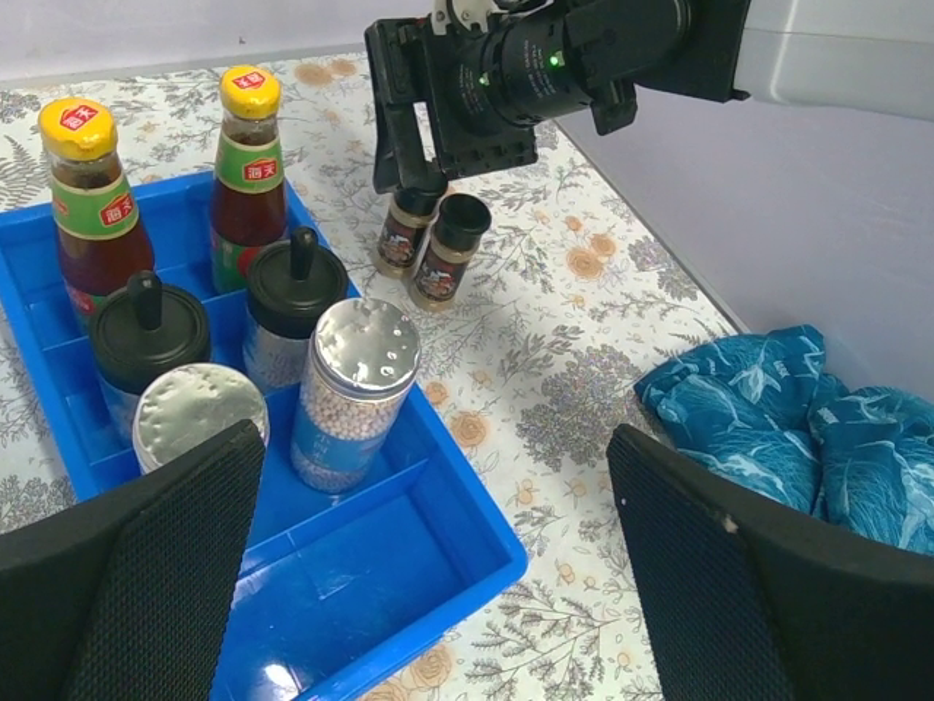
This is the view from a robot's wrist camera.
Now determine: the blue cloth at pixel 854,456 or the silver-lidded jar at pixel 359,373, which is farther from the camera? the blue cloth
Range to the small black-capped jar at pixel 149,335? 33.4 centimeters
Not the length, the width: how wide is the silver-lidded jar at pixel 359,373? 5.4 centimeters
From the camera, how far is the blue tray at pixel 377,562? 41.8 centimeters
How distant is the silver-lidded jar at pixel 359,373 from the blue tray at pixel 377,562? 16.6 centimeters
